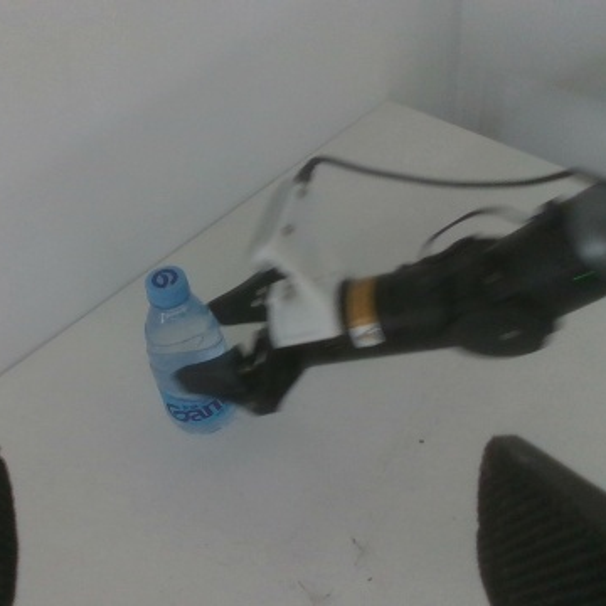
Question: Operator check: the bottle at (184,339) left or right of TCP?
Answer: I'd say left.

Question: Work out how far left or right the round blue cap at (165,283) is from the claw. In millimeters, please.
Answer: 45 millimeters to the left, roughly.

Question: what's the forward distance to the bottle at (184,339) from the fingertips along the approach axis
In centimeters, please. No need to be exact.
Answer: 42 centimeters more.

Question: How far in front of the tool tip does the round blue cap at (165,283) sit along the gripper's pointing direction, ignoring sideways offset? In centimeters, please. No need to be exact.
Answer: About 42 centimeters.

